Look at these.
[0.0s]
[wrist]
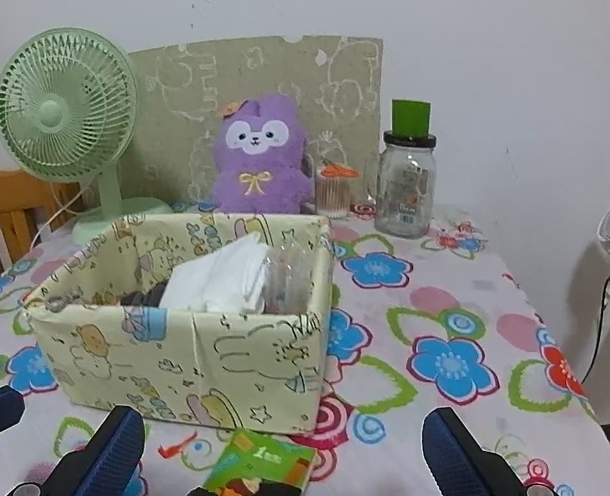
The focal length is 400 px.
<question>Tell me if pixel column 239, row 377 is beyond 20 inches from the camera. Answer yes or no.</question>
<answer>no</answer>
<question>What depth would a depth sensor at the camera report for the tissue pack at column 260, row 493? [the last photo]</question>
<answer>~7.0 inches</answer>
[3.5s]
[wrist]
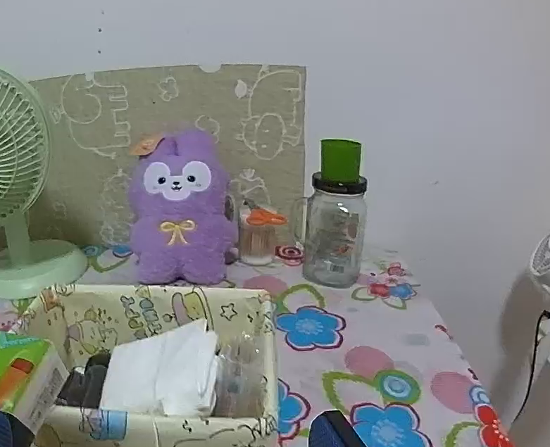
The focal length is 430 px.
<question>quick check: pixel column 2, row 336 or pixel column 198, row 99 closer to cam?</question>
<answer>pixel column 2, row 336</answer>
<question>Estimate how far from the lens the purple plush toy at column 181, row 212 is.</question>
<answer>~21.7 inches</answer>
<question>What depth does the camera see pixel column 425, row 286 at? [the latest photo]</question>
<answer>~29.7 inches</answer>
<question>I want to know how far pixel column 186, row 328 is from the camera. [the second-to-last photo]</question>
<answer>~8.0 inches</answer>
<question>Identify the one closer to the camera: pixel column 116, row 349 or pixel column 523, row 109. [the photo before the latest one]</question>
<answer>pixel column 116, row 349</answer>
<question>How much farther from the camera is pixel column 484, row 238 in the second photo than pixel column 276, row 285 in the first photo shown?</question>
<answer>19.4 inches</answer>
